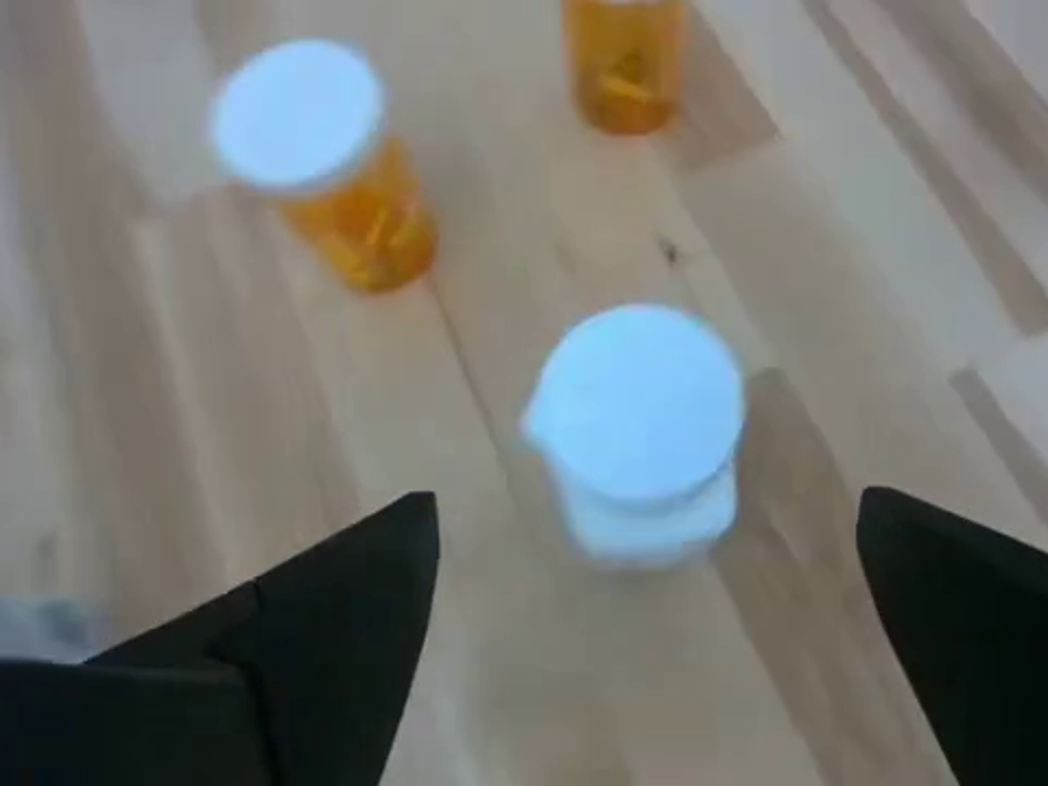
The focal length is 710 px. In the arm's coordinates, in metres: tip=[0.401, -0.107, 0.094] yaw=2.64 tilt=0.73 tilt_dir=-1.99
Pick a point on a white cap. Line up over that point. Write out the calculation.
White cap: pixel (302, 99)
Spot straight below the gripper: (646, 567)
Gap right in the picture: about -0.085 m
Gap up in the picture: about 0.116 m
Picture right, in the arm's axes = (cos(yaw), sin(yaw)) = (cos(2.64), sin(2.64)) = (-0.877, 0.481)
Picture up, in the arm's axes = (-sin(yaw), cos(yaw)) = (-0.481, -0.877)
Move = gap right * picture right + gap up * picture up = -0.085 * (-0.877, 0.481) + 0.116 * (-0.481, -0.877) = (0.019, -0.143) m
New position = tip + move = (0.401, -0.107) + (0.019, -0.143) = (0.420, -0.250) m
Distance to move = sqrt(0.019^2 + (-0.143)^2) = 0.144 m
Lined up to begin with (within 0.02 m)? 0.144 >= 0.02, so no
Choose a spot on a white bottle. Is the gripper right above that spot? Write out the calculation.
White bottle: pixel (636, 407)
Spot straight below the gripper: (646, 567)
Gap right in the picture: about -0.002 m
Gap up in the picture: about 0.024 m
Picture right, in the arm's axes = (cos(yaw), sin(yaw)) = (cos(2.64), sin(2.64)) = (-0.877, 0.481)
Picture up, in the arm's axes = (-sin(yaw), cos(yaw)) = (-0.481, -0.877)
Move = gap right * picture right + gap up * picture up = -0.002 * (-0.877, 0.481) + 0.024 * (-0.481, -0.877) = (-0.010, -0.022) m
New position = tip + move = (0.401, -0.107) + (-0.010, -0.022) = (0.391, -0.129) m
Distance to move = sqrt((-0.010)^2 + (-0.022)^2) = 0.024 m
Lined up (within 0.02 m)? 0.024 >= 0.02, so no
